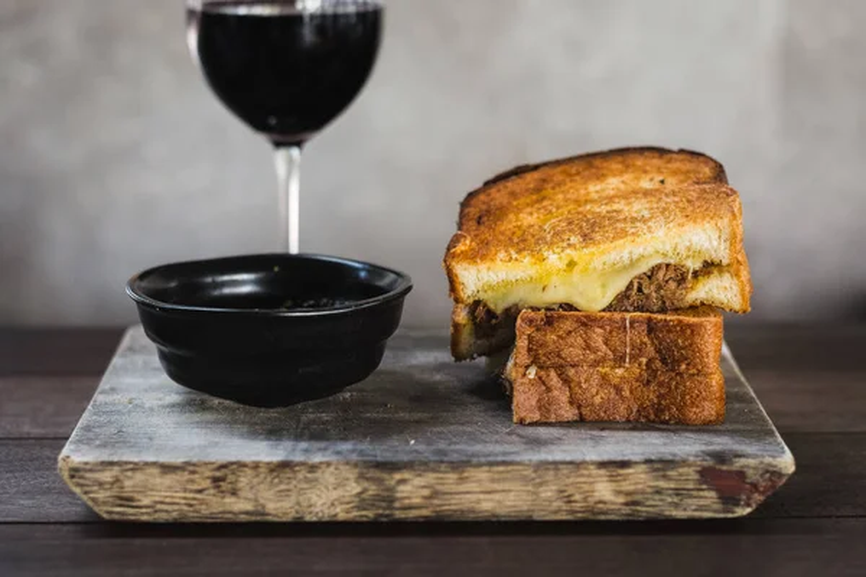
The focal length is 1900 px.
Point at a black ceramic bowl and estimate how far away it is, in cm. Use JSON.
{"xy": [269, 323], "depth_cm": 74.5}
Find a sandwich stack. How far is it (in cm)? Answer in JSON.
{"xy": [601, 286], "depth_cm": 78.0}
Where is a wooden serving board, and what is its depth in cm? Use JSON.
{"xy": [400, 449], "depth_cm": 73.4}
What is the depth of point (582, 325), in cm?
77.2
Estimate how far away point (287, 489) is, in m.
0.72
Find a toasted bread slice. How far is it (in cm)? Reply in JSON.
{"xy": [601, 232], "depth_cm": 78.9}
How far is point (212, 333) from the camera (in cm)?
75.0
